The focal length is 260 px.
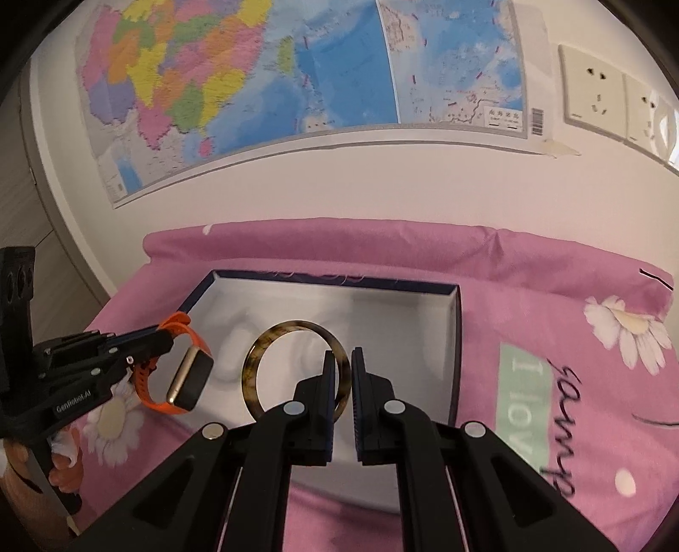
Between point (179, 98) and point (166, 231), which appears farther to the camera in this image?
point (166, 231)

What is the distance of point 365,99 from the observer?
21.1cm

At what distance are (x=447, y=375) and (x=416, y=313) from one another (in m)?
0.071

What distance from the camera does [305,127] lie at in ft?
0.830

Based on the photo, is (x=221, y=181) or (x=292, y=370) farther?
(x=221, y=181)

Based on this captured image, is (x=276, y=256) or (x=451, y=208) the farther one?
(x=276, y=256)

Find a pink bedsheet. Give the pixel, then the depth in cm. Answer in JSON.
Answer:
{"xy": [530, 271], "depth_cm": 24.0}

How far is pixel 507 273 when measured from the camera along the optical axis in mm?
252

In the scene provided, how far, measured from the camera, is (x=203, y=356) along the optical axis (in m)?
0.147

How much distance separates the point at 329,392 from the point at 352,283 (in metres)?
0.175

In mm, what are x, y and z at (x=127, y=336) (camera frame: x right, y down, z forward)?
(-157, 31, 142)

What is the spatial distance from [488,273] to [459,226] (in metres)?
0.064

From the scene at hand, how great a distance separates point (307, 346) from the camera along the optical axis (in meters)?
0.236

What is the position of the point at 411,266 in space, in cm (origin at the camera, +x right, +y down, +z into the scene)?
(8.4, -3.3, 29.7)

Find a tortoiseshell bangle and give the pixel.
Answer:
(254,361)

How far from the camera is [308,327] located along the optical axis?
14.6cm

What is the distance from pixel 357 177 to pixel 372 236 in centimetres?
7.3

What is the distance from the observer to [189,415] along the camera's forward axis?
0.651 feet

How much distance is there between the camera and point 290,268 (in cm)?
28.8

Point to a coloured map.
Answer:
(254, 76)
